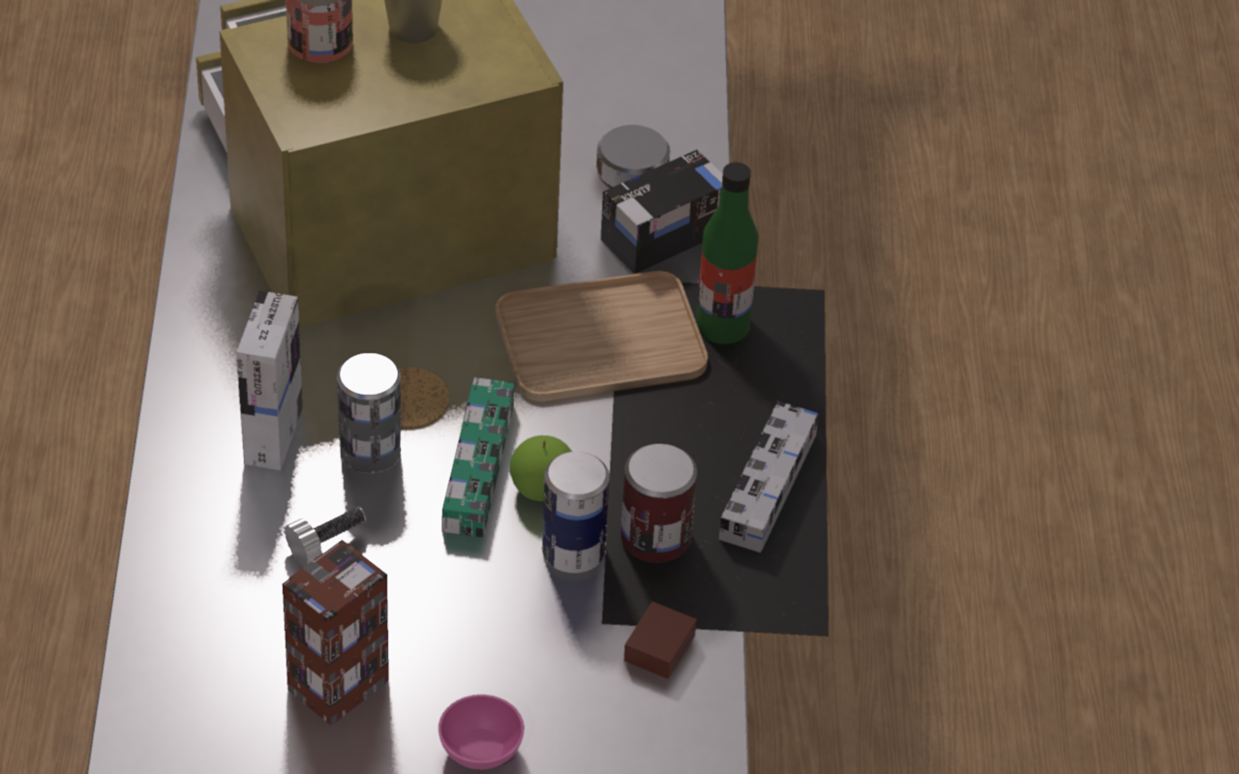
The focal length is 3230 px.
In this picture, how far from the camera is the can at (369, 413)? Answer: Around 3.35 m.
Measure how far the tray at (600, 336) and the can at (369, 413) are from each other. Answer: I get 0.34 m.
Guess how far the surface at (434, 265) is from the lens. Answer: 3.59 m.
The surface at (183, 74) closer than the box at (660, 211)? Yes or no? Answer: no
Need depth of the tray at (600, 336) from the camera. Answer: I'd say 3.58 m.
